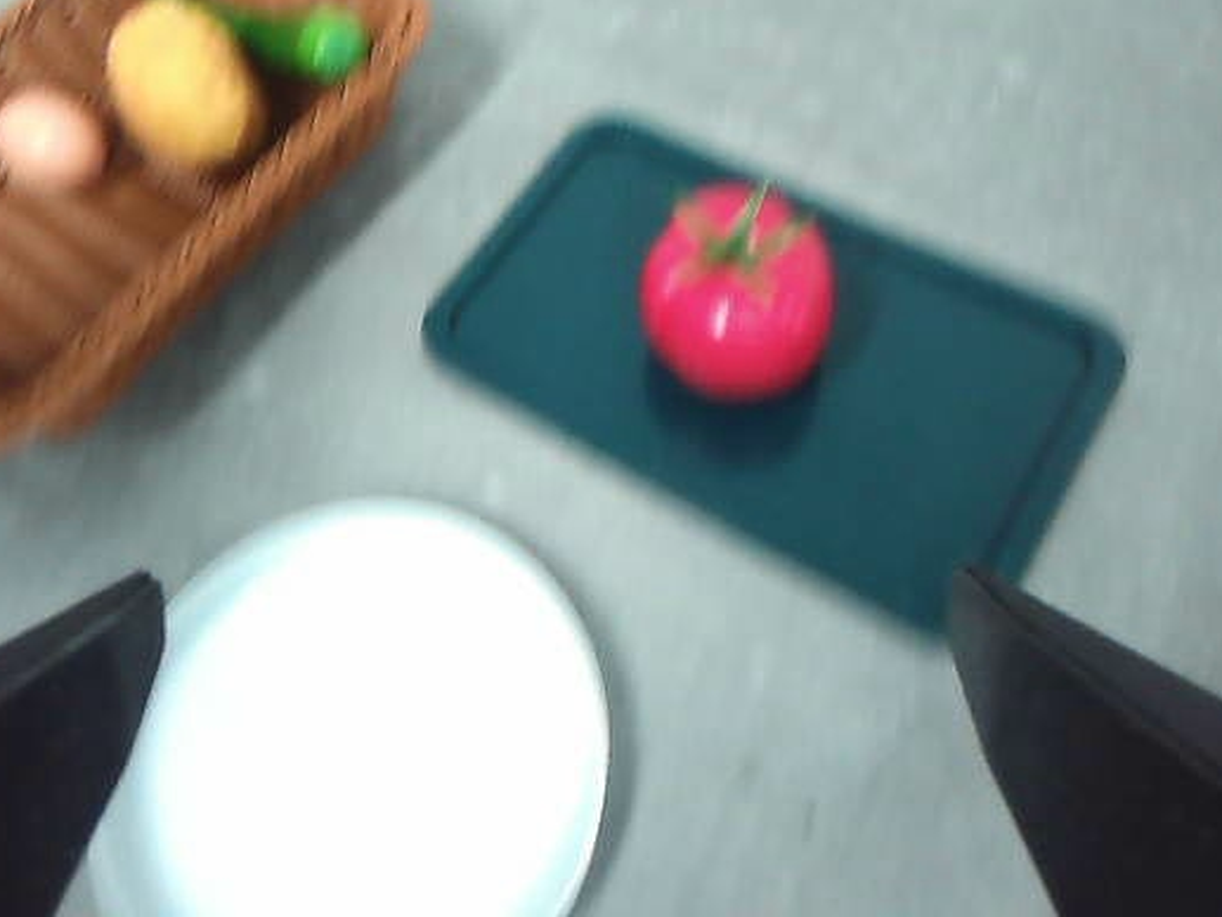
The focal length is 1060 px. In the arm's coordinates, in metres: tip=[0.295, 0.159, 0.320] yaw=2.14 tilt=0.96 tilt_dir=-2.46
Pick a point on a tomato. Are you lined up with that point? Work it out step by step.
Tomato: at (736, 291)
Spot straight below the gripper: (683, 903)
Offset right in the image ~ 0.035 m
Offset up in the image ~ 0.195 m
Image right, in the arm's axes = (cos(yaw), sin(yaw)) = (cos(2.14), sin(2.14)) = (-0.539, 0.842)
Image up, in the arm's axes = (-sin(yaw), cos(yaw)) = (-0.842, -0.539)
Move = offset right * image right + offset up * image up = 0.035 * (-0.539, 0.842) + 0.195 * (-0.842, -0.539) = (-0.183, -0.076) m
Target = tip + move = (0.295, 0.159) + (-0.183, -0.076) = (0.112, 0.083) m
Distance to move = sqrt((-0.183)**2 + (-0.076)**2) = 0.198 m
Lined up (within 0.02 m)? 0.198 >= 0.02, so no
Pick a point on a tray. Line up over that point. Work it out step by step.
Tray: at (939, 424)
Spot straight below the gripper: (683, 903)
Offset right in the image ~ 0.114 m
Offset up in the image ~ 0.171 m
Image right, in the arm's axes = (cos(yaw), sin(yaw)) = (cos(2.14), sin(2.14)) = (-0.539, 0.842)
Image up, in the arm's axes = (-sin(yaw), cos(yaw)) = (-0.842, -0.539)
Move = offset right * image right + offset up * image up = 0.114 * (-0.539, 0.842) + 0.171 * (-0.842, -0.539) = (-0.205, 0.004) m
Target = tip + move = (0.295, 0.159) + (-0.205, 0.004) = (0.090, 0.163) m
Distance to move = sqrt((-0.205)**2 + 0.004**2) = 0.205 m
Lined up before moving (within 0.02 m)? 0.205 >= 0.02, so no
